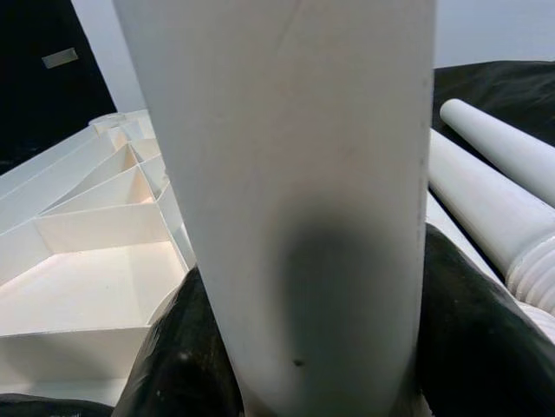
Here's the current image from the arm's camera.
the spot at column 382, row 394 depth from viewpoint ... 0.060 meters
the spot at column 106, row 251 depth from viewpoint ... 0.263 meters
the spot at column 442, row 263 depth from viewpoint ... 0.063 meters
the spot at column 447, row 248 depth from viewpoint ... 0.067 meters
the spot at column 74, row 255 depth from viewpoint ... 0.262 meters
the spot at column 104, row 131 depth from viewpoint ... 0.432 meters
line length the spot at column 106, row 251 to the spot at column 447, row 248 ... 0.255 meters
true distance the spot at column 382, row 394 to the spot at column 442, row 263 ... 0.025 meters
